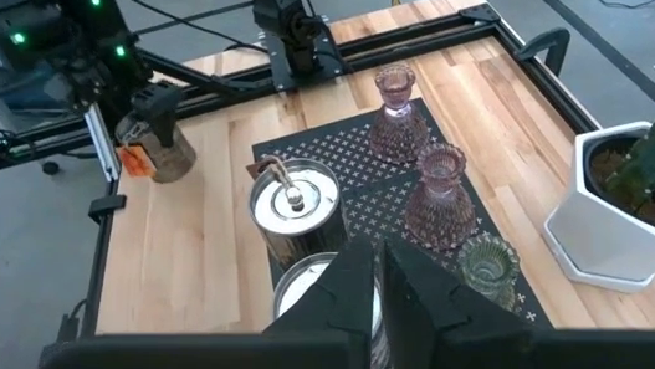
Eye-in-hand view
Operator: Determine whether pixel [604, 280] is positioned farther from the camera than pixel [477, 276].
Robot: Yes
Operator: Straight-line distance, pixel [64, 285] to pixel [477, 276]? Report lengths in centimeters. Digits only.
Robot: 181
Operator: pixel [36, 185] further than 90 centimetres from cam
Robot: Yes
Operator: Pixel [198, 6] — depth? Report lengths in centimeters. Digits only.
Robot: 269
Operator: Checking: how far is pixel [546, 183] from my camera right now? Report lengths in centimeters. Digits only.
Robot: 55
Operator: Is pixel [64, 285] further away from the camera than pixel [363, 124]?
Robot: Yes
